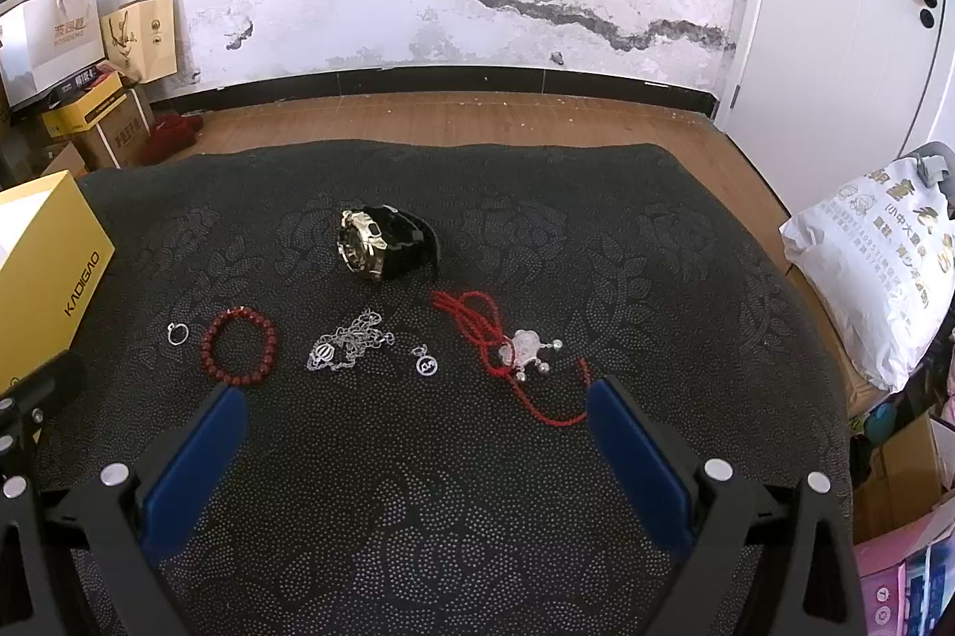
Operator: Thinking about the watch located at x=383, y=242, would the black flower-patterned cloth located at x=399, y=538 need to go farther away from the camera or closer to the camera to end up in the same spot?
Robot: farther
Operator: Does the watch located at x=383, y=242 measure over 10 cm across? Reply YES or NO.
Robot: NO
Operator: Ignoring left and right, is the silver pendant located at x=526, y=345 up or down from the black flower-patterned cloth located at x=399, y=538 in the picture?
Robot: up
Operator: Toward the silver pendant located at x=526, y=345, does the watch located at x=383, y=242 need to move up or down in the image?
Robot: down
